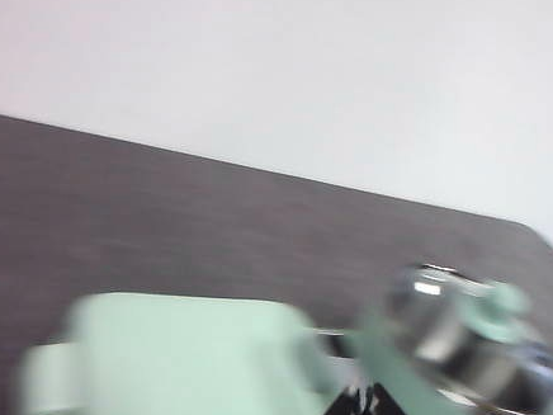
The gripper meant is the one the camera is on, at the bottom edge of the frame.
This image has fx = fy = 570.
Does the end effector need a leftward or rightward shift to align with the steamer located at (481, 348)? right
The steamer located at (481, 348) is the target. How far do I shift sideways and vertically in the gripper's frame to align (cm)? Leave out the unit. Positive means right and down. [8.1, 12.4]
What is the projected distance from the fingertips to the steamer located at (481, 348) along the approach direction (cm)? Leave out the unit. 25.2
